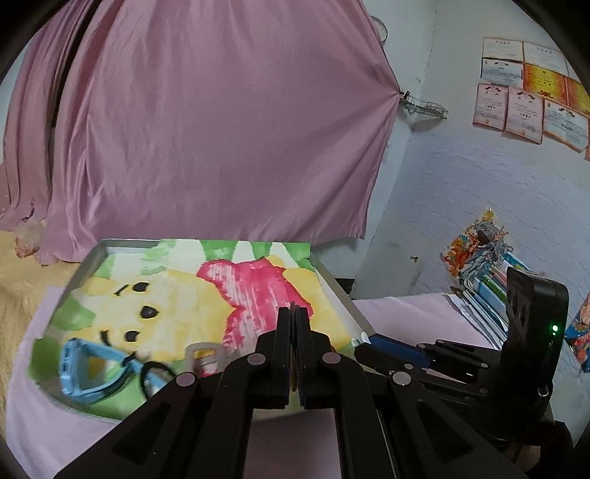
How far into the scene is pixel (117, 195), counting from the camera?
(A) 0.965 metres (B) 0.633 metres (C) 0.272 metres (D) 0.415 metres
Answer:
(B) 0.633 metres
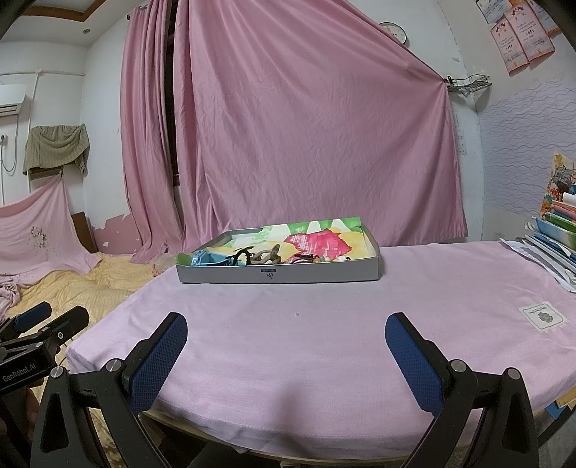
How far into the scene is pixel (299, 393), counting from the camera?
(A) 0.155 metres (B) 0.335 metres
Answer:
(A) 0.155 metres
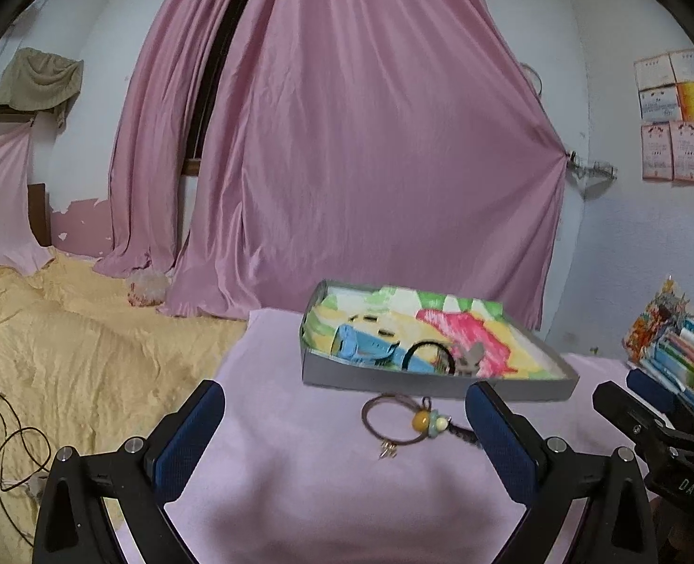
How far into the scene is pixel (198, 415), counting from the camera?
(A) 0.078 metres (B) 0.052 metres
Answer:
(A) 0.078 metres
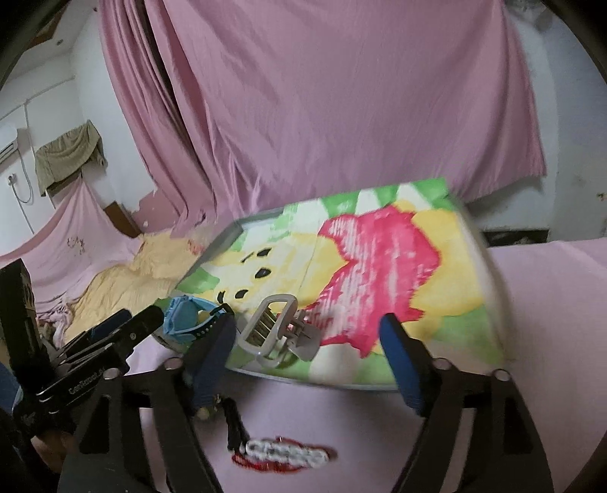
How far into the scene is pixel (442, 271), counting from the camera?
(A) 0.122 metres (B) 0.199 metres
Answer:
(B) 0.199 metres
